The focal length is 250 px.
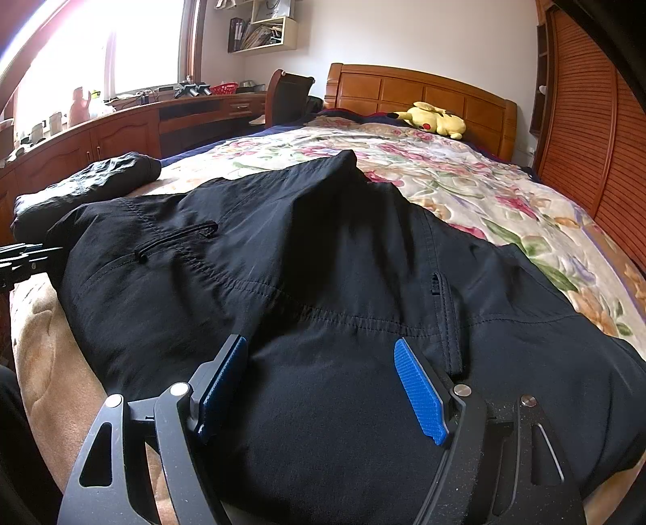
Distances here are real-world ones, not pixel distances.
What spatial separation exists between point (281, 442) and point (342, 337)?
71 mm

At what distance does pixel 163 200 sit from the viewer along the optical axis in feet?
0.805

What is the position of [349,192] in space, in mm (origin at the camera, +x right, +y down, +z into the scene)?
(28, -81, 234)

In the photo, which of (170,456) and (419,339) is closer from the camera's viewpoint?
(170,456)

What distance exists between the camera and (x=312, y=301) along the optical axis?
16.1 centimetres

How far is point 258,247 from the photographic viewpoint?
7.16 inches

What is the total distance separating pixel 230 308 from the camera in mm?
151

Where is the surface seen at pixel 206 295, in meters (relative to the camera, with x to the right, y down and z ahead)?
(-0.078, 0.014, 0.158)

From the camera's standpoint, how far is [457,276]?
0.593ft

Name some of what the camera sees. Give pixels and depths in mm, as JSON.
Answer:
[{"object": "garment", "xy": [323, 242], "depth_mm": 195}]

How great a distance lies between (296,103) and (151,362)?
1.544m

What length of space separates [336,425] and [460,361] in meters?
0.081

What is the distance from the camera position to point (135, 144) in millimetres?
792

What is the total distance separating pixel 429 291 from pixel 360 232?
0.076m

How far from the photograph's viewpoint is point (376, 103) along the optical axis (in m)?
1.401

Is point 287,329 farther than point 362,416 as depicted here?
Yes

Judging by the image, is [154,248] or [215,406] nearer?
[215,406]

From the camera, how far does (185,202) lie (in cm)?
24.5
